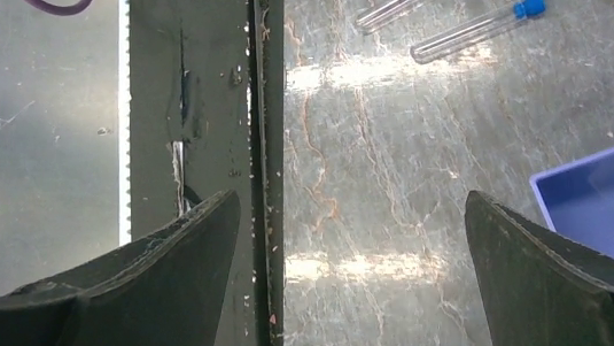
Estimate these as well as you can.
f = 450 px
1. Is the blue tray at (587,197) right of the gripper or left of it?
Right.
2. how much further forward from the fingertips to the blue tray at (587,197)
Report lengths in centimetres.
6.6 centimetres.
